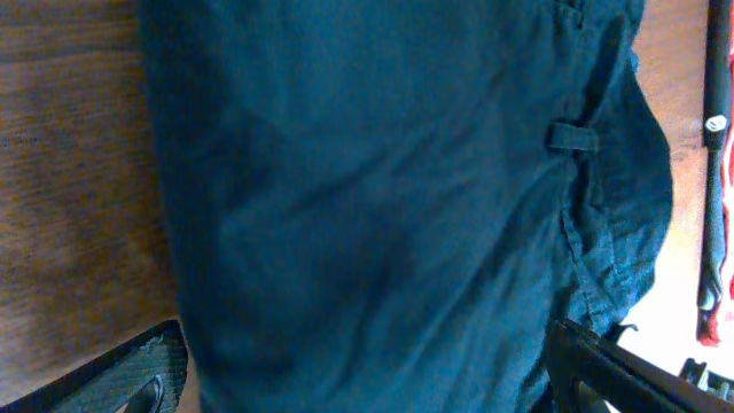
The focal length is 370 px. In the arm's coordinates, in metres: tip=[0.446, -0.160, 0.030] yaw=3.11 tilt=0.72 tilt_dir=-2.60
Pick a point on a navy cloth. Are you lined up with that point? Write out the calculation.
Navy cloth: pixel (411, 147)
Where the gripper would land, going straight down: (299, 297)
Gap right in the image ≈ 0.053 m
Gap up in the image ≈ 0.053 m
Image right, in the arm's axes = (cos(yaw), sin(yaw)) = (cos(3.11), sin(3.11)) = (-1.000, 0.032)
Image up, in the arm's axes = (-sin(yaw), cos(yaw)) = (-0.032, -1.000)
Move = gap right × image right + gap up × image up = 0.053 × (-1.000, 0.032) + 0.053 × (-0.032, -1.000) = (-0.055, -0.051) m
Target = tip + move = (0.446, -0.160) + (-0.055, -0.051) = (0.391, -0.211) m
Distance to move = √((-0.055)² + (-0.051)²) = 0.075 m
Lined up (within 0.02 m)? 0.075 ≥ 0.02, so no
